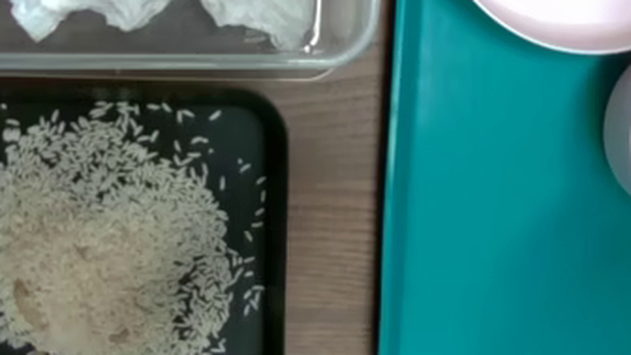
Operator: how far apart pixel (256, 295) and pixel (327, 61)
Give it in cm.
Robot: about 13.3 cm
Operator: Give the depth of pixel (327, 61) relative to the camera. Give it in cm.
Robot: about 31.7 cm
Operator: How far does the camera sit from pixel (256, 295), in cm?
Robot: about 33.8 cm
